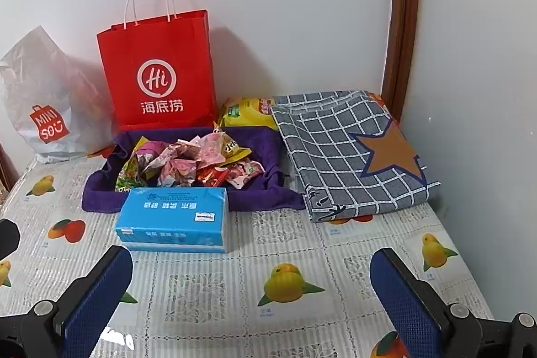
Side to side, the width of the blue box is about nine centimetres.
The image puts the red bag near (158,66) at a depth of fifty-two centimetres.
